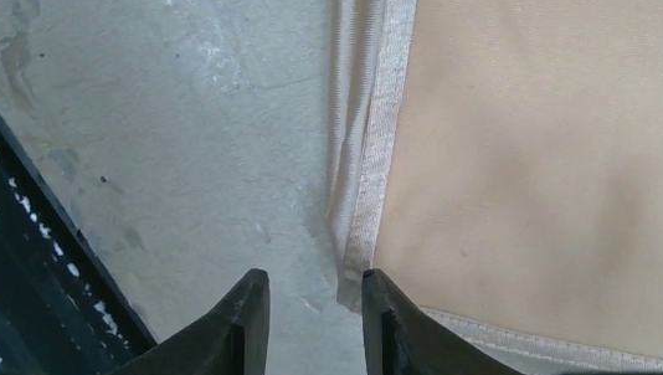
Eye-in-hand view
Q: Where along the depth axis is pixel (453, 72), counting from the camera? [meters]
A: about 0.159 meters
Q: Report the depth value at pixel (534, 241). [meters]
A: about 0.165 meters
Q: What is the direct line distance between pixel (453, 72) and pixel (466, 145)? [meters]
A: about 0.022 meters
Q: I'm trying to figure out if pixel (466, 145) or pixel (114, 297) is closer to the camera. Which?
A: pixel (466, 145)
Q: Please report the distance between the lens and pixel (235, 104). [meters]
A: about 0.174 meters
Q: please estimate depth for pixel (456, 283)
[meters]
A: about 0.173 meters
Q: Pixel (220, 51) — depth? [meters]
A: about 0.171 meters
